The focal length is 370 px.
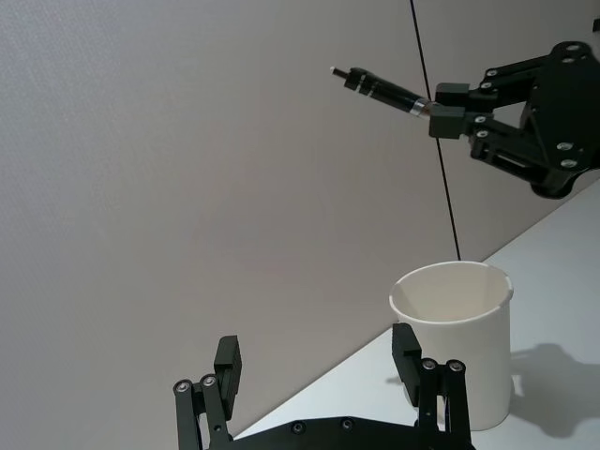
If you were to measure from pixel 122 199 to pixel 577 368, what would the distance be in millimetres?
404

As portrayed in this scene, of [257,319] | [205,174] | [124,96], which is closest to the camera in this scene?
[124,96]

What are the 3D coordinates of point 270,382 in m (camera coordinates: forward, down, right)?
(0.360, 0.159, -0.030)

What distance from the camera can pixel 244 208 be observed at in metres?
0.33

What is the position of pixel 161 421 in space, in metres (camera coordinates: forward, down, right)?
(0.309, 0.170, -0.118)

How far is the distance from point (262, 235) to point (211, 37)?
174 mm

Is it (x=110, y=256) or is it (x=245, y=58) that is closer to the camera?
(x=110, y=256)

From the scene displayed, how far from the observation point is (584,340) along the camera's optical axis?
34.2 cm

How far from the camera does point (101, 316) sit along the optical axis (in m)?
0.28

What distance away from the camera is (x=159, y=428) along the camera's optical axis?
1.011 ft

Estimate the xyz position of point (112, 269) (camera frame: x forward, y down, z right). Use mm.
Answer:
(280, 38, -145)

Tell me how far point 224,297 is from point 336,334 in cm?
13.6

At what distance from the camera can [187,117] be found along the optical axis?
0.30 m

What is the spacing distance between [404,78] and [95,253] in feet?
1.16

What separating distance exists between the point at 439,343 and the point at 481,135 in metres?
0.14

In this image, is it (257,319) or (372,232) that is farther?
(372,232)

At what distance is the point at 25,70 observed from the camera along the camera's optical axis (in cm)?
24.3

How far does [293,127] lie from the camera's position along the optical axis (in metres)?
0.35

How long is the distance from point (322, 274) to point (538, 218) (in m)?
0.41

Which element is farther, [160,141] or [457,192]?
[457,192]

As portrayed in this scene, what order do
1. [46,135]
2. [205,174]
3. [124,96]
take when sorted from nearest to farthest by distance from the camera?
[46,135]
[124,96]
[205,174]

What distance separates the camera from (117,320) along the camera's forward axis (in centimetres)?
28.5

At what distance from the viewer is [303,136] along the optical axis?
354mm
